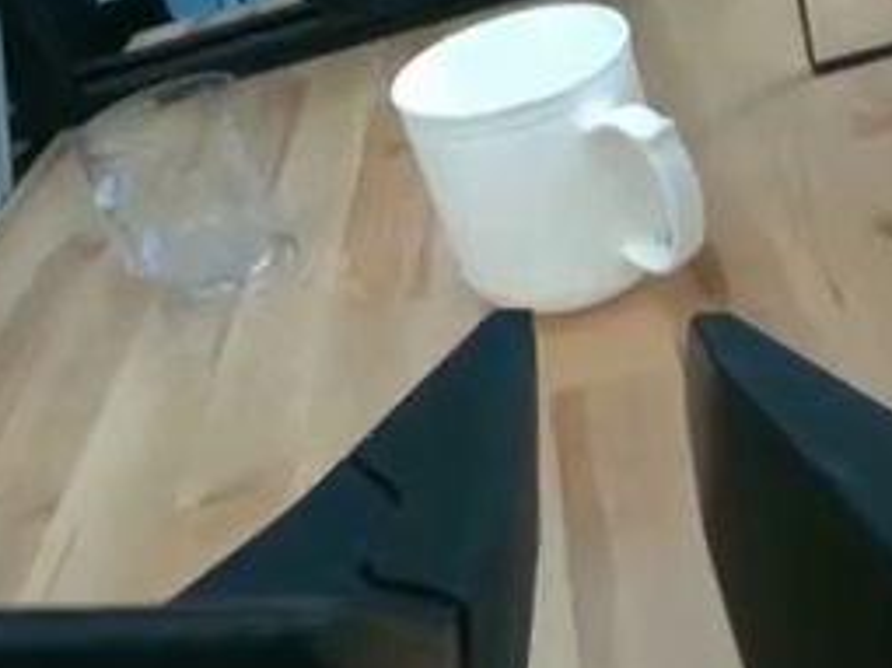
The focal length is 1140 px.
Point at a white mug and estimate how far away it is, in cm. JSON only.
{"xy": [554, 166], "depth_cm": 37.3}
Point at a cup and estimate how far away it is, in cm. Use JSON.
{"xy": [180, 197], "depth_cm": 50.9}
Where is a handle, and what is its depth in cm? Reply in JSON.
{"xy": [631, 120], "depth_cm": 36.5}
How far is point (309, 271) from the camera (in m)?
0.500
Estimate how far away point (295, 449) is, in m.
0.389
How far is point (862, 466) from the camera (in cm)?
7.5
